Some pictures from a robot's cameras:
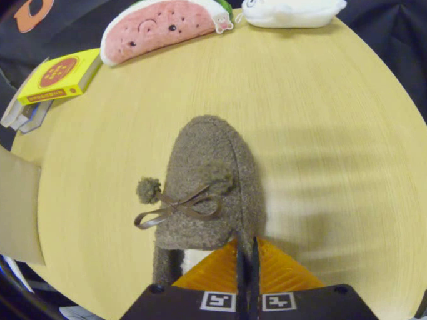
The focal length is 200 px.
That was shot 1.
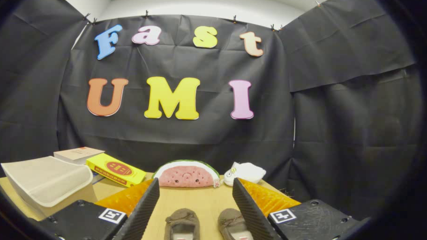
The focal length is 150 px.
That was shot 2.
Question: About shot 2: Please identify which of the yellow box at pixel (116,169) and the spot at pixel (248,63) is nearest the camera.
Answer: the yellow box at pixel (116,169)

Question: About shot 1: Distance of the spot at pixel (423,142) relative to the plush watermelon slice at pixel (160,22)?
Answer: approx. 20.1 inches

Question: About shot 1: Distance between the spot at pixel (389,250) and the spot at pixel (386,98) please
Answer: approx. 9.2 inches

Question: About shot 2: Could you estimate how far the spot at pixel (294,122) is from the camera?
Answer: approx. 40.7 inches

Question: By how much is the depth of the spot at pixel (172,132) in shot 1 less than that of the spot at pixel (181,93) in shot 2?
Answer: 27.9 inches

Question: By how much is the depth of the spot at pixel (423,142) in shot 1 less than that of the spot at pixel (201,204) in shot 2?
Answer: 12.8 inches

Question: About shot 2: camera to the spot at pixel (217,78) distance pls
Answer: approx. 40.4 inches

